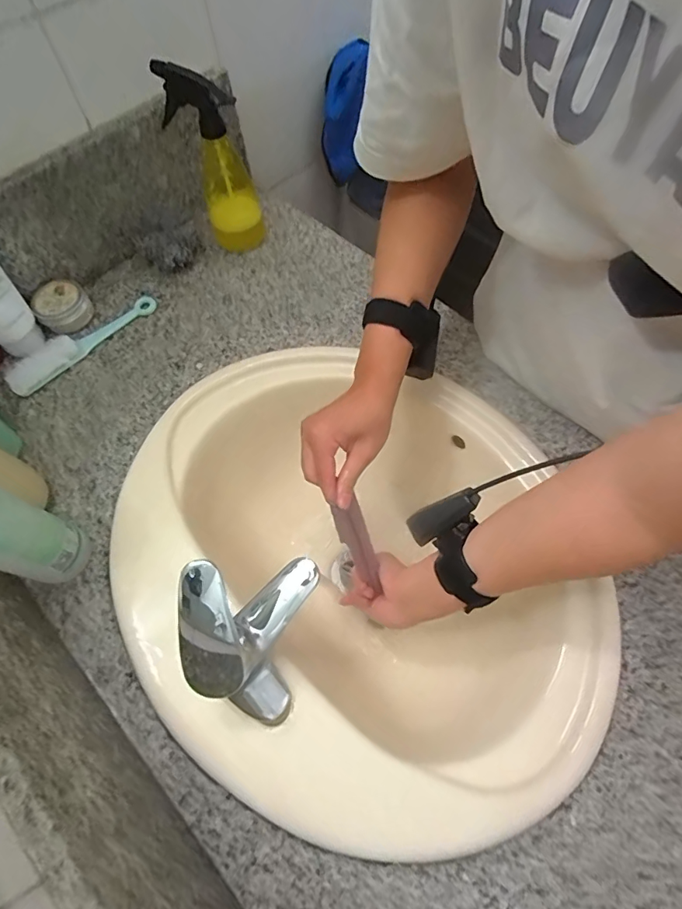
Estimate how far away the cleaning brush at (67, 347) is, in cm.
58.6
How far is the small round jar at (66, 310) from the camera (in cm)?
59.9
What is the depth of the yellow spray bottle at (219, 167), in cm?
58.7
